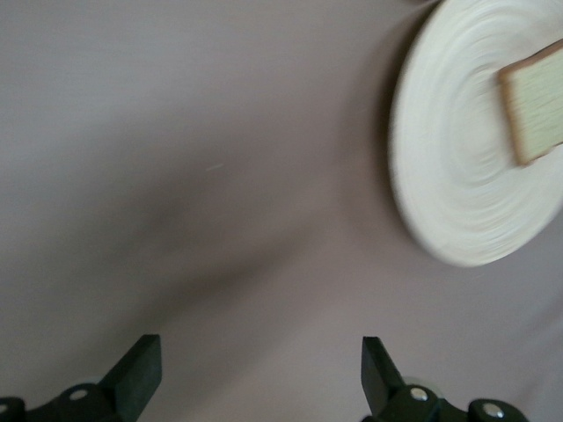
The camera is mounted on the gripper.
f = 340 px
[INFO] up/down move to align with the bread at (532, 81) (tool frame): 7in up
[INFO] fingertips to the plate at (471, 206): 13in
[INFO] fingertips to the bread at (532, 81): 15in
